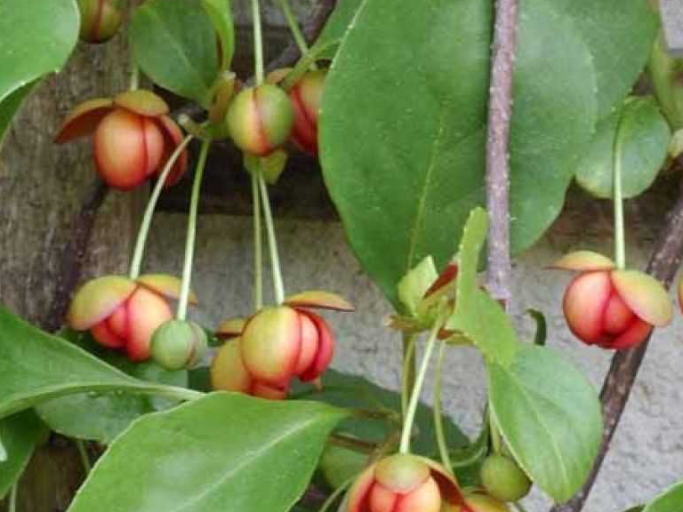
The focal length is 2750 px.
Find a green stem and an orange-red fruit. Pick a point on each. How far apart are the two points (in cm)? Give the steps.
Green stem: at (191, 230), depth ~ 42.5 cm
Orange-red fruit: at (127, 138), depth ~ 42.7 cm
Gap in the image plane ~ 1.8 cm
Depth gap = 42.7 - 42.5 = 0.2 cm
Total distance = sqrt(gap in the image plane**2 + depth gap**2) = sqrt(1.8**2 + 0.2**2) = 1.8 cm
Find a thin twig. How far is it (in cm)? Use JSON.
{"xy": [665, 273], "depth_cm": 44.0}
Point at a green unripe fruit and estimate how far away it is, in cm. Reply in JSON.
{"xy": [260, 119], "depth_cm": 41.1}
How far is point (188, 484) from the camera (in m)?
0.378
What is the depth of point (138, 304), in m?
0.418
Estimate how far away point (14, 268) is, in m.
0.460
